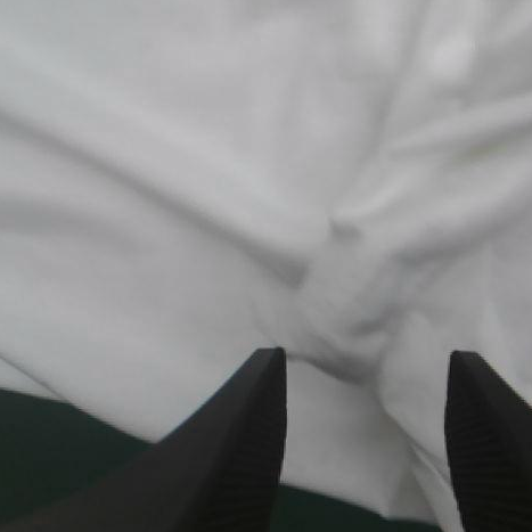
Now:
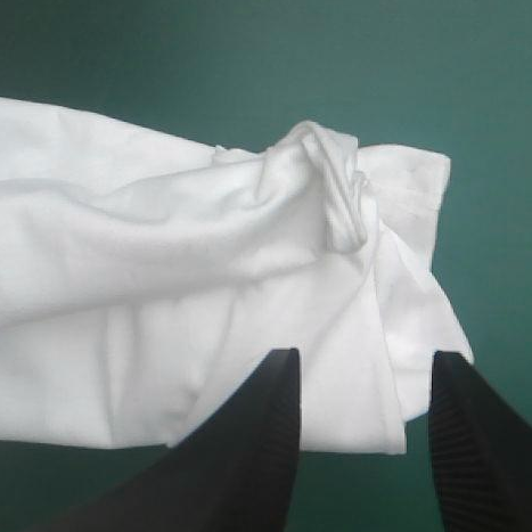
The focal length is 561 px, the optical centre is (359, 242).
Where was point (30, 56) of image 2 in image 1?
out of view
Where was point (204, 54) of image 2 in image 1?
out of view
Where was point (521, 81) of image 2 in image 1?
out of view
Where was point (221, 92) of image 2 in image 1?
out of view
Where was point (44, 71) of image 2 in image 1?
out of view
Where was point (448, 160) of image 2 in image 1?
out of view
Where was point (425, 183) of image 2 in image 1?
out of view
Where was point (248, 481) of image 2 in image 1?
on the gripper
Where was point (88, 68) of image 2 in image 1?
out of view
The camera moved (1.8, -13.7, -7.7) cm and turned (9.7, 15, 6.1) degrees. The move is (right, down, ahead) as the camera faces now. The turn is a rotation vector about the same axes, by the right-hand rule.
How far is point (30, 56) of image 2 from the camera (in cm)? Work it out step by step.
Match in image 1: out of view, so can't triangulate
Estimated depth ≈ 23.2 cm
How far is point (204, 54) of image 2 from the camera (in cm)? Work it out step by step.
Match in image 1: out of view, so can't triangulate
Estimated depth ≈ 23.6 cm
